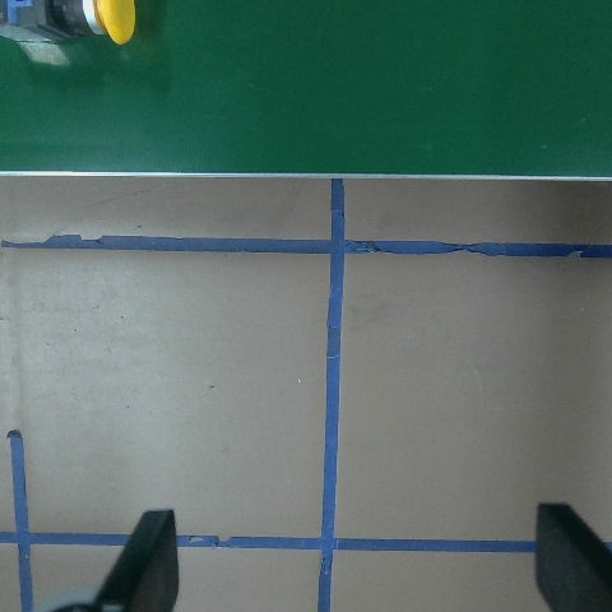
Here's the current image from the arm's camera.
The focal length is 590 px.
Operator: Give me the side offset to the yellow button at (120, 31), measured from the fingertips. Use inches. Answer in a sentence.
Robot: I'd say 4.7 inches to the left.
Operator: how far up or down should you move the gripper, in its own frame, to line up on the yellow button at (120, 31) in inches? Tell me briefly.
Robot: Looks like 7.6 inches up.
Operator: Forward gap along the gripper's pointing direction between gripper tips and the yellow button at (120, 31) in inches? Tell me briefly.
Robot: The yellow button at (120, 31): 7.8 inches.
